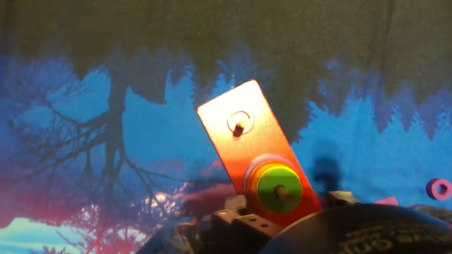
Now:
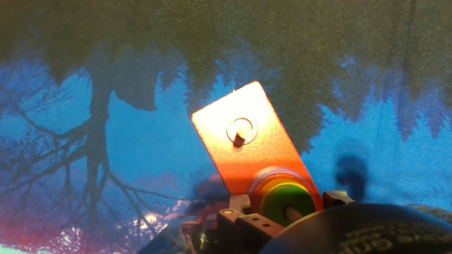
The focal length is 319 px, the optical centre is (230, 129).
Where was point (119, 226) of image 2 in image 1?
[133, 204]
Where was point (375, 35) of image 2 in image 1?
[356, 42]
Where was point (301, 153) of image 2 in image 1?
[291, 143]
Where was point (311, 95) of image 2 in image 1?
[301, 93]
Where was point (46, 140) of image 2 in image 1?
[70, 128]
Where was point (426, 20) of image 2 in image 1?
[401, 29]
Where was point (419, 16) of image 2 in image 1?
[395, 26]
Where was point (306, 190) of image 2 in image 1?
[296, 174]
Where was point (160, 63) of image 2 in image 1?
[170, 63]
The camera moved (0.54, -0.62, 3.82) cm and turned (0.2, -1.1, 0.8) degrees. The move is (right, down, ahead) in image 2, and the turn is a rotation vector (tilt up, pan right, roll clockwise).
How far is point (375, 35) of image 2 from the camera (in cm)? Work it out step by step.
In image 1: (356, 42)
Lens distortion: small
Corrected for the turn = (356, 42) rotated by (-0.2, 1.1, -0.8) degrees = (362, 41)
Parallax in x = 362 - 375 = -13 px
Pixels from centre = 362 - 230 = 132 px
Depth = (focal length * move right - pixels from centre * move ahead) / parallax = (319 * 0.54 - 132 * 3.82) / (-13) = (172.26 - 504.24) / (-13) = -331.98 / (-13) = 25.5 cm
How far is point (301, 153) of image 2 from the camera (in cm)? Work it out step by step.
In image 1: (291, 143)
Lens distortion: small
Corrected for the turn = (291, 143) rotated by (-0.2, 1.1, -0.8) degrees = (298, 143)
Parallax in y = 143 - 153 = -10 px
Pixels from centre = 143 - 129 = 14 px
Depth = (focal length * move down - pixels from centre * move ahead) / parallax = (319 * (-0.62) - 14 * 3.82) / (-10) = (-197.78 - 53.48) / (-10) = -251.26 / (-10) = 25.1 cm
